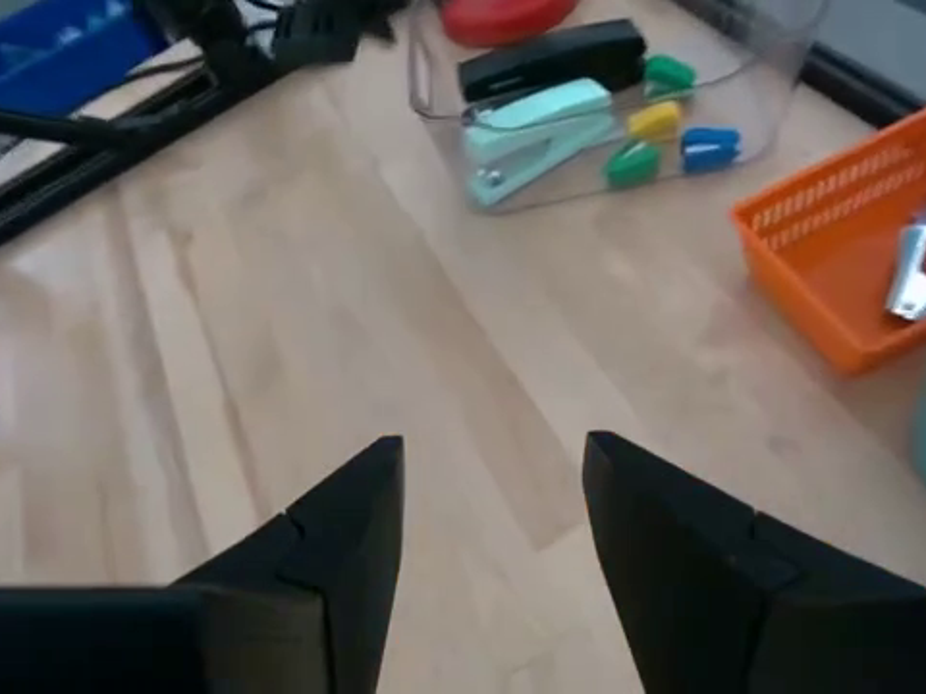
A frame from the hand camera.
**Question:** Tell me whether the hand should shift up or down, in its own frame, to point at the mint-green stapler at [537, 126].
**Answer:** Up.

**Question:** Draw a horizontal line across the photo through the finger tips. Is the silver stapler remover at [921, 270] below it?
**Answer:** No.

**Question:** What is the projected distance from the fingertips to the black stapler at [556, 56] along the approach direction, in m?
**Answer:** Around 0.430 m.

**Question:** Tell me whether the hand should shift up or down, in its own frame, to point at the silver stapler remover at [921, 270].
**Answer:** Down.

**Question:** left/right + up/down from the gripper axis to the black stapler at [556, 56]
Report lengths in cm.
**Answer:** Right 8.4 cm, up 10.0 cm.

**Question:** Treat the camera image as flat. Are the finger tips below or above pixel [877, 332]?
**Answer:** Below.

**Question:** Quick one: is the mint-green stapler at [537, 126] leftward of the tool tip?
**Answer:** No.

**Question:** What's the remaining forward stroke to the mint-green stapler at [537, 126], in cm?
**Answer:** Around 38.6 cm.

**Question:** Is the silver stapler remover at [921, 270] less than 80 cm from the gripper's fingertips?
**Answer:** Yes.

